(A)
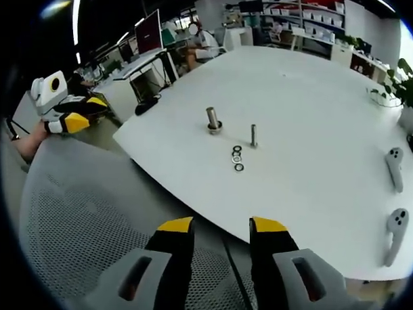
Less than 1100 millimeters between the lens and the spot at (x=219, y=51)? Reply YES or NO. NO
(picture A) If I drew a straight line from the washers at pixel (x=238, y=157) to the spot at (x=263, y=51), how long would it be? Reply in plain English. It's about 927 millimeters.
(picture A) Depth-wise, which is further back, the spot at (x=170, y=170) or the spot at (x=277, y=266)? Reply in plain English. I think the spot at (x=170, y=170).
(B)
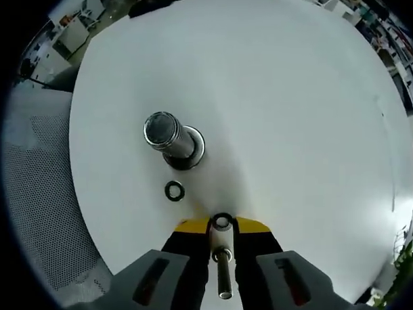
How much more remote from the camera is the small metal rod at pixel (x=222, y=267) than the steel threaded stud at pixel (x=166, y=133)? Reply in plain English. Something like 23 millimeters.
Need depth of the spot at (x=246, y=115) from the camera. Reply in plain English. Estimated at 134 millimeters.
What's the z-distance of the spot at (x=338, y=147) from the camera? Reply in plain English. Around 123 millimeters.
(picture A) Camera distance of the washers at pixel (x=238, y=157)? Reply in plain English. Estimated at 289 millimeters.
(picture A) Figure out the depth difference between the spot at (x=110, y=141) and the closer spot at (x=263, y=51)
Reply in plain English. 1367 millimeters, approximately.
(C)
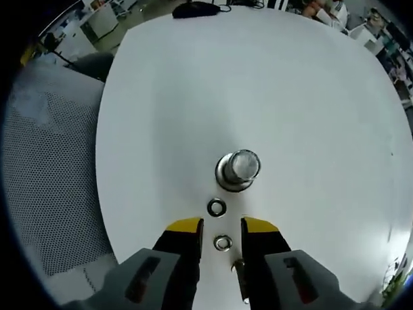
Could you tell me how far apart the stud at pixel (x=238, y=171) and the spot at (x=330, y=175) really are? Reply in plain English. About 150 millimeters, straight-line.
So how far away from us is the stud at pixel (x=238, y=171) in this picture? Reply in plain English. Roughly 76 millimeters.
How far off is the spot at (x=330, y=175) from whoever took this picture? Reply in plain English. The camera is 130 millimeters from the spot at (x=330, y=175).
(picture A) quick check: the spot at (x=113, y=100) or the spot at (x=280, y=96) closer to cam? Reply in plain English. Going with the spot at (x=280, y=96).
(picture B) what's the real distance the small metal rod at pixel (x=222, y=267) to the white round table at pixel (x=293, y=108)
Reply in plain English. roughly 171 millimeters
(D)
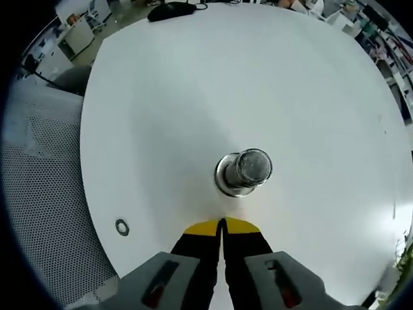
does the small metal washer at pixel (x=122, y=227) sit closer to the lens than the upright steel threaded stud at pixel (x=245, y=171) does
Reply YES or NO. NO
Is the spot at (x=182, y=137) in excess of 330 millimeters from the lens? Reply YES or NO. NO
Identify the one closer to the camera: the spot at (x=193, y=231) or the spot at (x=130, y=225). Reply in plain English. The spot at (x=193, y=231) is closest.
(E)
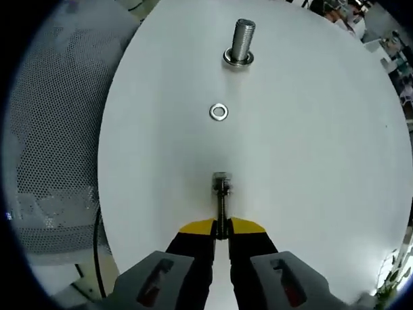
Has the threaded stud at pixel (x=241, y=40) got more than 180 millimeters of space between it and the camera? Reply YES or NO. NO
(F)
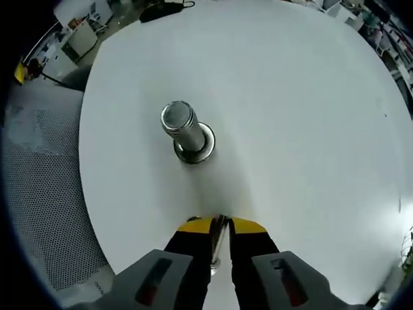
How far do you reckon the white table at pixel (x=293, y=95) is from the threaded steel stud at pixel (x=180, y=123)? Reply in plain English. About 145 millimeters apart.
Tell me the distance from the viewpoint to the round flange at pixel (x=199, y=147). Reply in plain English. Around 114 millimeters.
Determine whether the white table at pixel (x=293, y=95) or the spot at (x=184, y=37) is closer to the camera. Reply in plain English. It looks like the white table at pixel (x=293, y=95) is nearer.
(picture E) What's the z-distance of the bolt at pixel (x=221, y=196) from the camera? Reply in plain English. About 125 millimeters from the camera.
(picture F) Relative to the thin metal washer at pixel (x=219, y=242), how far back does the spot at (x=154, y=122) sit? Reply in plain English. Something like 29 millimeters.
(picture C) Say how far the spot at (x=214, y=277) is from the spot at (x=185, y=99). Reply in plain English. About 214 millimeters apart.
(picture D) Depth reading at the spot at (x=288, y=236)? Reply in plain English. Maybe 113 millimeters.
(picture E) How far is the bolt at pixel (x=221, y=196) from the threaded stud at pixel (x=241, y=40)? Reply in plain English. roughly 153 millimeters
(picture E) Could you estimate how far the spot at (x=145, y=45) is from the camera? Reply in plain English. Its depth is about 172 millimeters.
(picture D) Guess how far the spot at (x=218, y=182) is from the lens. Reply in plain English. About 114 millimeters.
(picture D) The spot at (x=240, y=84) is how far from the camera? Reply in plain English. It's 149 millimeters away.
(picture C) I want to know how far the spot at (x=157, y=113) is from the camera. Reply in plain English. Looks like 163 millimeters.
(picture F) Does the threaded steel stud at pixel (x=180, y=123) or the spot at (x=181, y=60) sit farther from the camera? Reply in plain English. That's the spot at (x=181, y=60).
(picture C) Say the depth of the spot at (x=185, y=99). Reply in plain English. Close to 163 millimeters.
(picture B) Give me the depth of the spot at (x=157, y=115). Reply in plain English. Close to 66 millimeters.
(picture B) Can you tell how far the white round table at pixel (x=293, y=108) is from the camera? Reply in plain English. Roughly 132 millimeters from the viewpoint.
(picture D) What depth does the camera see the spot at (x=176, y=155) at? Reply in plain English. I'd estimate 135 millimeters.
